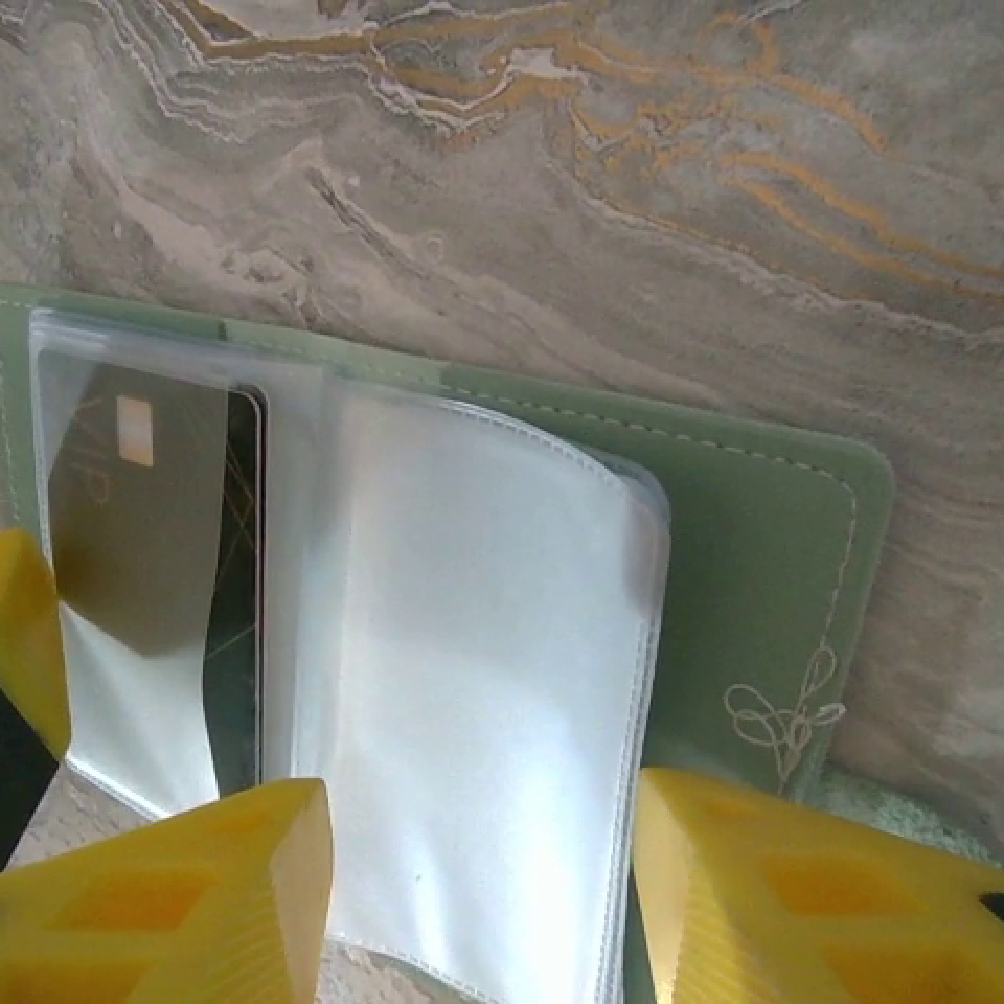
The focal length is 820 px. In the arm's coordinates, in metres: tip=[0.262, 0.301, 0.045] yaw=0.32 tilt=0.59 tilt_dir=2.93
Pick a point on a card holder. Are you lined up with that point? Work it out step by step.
Card holder: at (463, 586)
Spot straight below the gripper: (561, 738)
Offset right in the picture ≈ -0.016 m
Offset up in the picture ≈ 0.020 m
Picture right, in the arm's axes = (cos(yaw), sin(yaw)) = (cos(0.32), sin(0.32)) = (0.949, 0.315)
Picture up, in the arm's axes = (-sin(yaw), cos(yaw)) = (-0.315, 0.949)
Move = offset right × picture right + offset up × picture up = -0.016 × (0.949, 0.315) + 0.020 × (-0.315, 0.949) = (-0.021, 0.014) m
Goal = tip + move = (0.262, 0.301) + (-0.021, 0.014) = (0.241, 0.315) m
Distance to move = √((-0.021)² + 0.014²) = 0.025 m
Lined up (within 0.02 m)? 0.025 ≥ 0.02, so no
